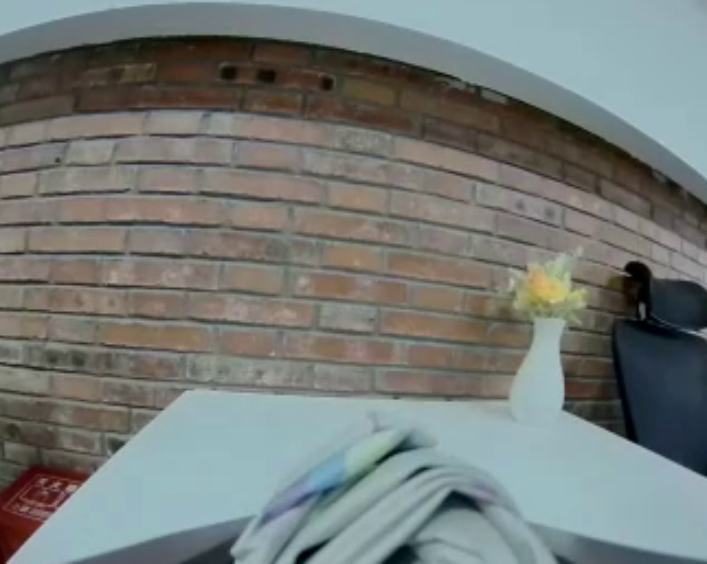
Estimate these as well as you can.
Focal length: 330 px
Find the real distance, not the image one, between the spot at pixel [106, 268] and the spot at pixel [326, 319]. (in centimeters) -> approx. 44.3 cm
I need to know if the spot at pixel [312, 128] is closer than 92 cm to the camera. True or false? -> true
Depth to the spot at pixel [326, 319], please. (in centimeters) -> approx. 63.6 cm
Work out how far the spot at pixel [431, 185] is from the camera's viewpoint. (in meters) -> approx. 0.683 m
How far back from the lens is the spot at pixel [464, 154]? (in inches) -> approx. 27.5 in
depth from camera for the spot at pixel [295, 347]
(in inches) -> approx. 24.6 in
